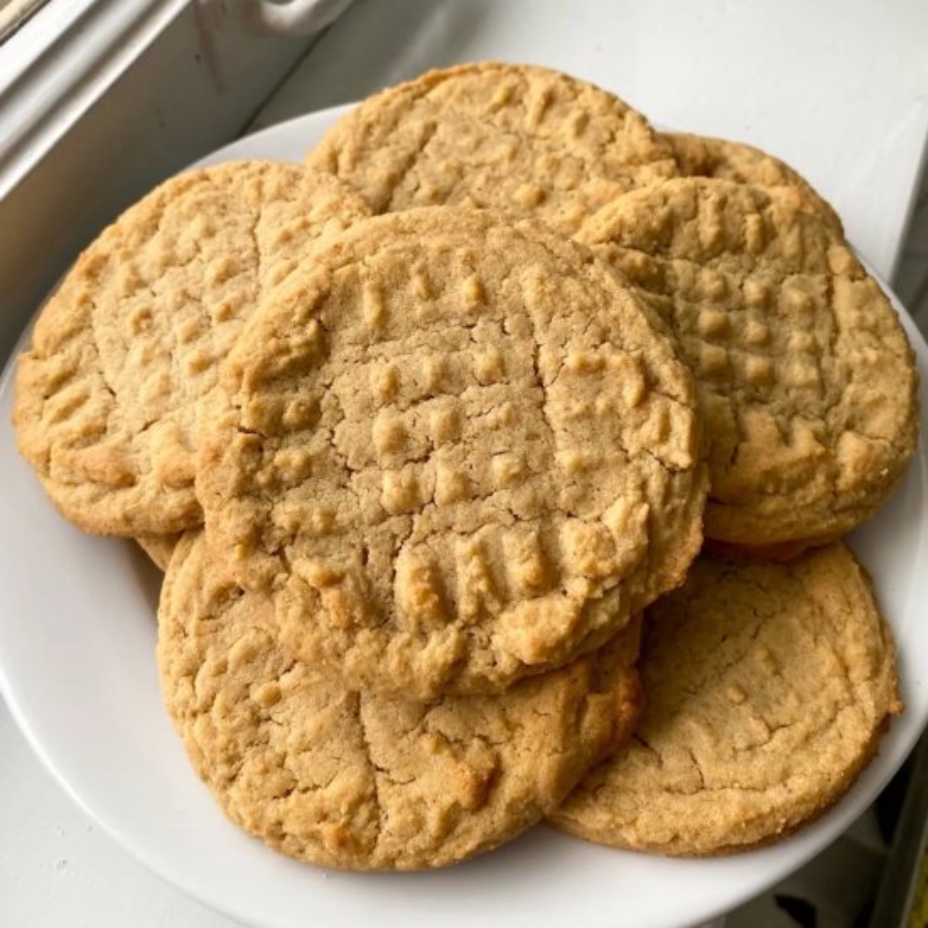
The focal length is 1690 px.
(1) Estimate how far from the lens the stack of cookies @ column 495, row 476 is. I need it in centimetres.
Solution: 28.3 cm
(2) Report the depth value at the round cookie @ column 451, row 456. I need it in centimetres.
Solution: 28.4 cm
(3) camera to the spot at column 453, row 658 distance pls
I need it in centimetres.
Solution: 27.4 cm
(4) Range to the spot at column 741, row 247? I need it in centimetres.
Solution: 31.5 cm
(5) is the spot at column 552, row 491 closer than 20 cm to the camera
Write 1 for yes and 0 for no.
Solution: 0
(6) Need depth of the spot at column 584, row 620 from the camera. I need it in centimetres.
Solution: 27.6 cm
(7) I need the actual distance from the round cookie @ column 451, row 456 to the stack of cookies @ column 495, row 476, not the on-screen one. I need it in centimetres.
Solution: 0.8 cm
